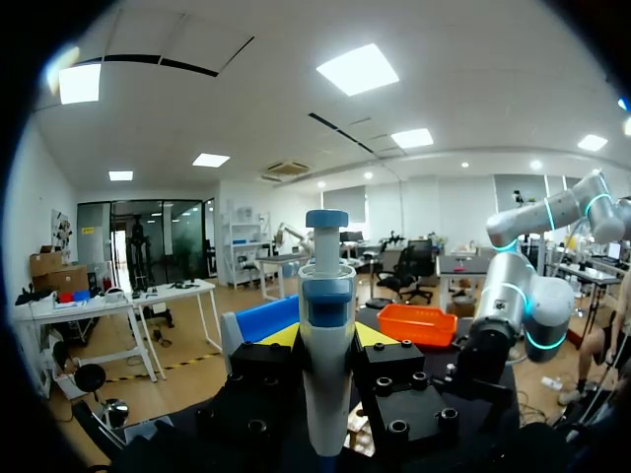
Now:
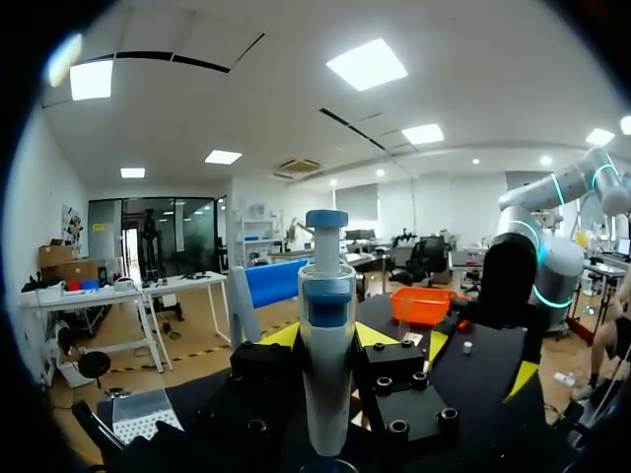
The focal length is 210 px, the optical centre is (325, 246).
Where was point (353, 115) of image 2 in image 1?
[342, 120]
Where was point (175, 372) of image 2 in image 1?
[169, 382]
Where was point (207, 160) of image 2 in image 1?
[195, 163]
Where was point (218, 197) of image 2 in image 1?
[206, 199]
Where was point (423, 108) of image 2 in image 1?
[413, 113]
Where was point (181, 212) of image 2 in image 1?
[169, 214]
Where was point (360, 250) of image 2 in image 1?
[348, 253]
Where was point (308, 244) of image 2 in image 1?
[295, 248]
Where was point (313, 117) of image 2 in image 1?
[301, 122]
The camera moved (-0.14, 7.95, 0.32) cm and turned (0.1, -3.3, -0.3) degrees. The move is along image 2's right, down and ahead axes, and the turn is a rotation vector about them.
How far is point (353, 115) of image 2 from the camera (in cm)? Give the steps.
In image 1: (342, 120)
Lens distortion: too large to triangulate
Estimated depth ≈ 237.5 cm
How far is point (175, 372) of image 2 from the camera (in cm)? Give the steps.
In image 1: (169, 382)
Lens distortion: too large to triangulate
Estimated depth ≈ 118.9 cm
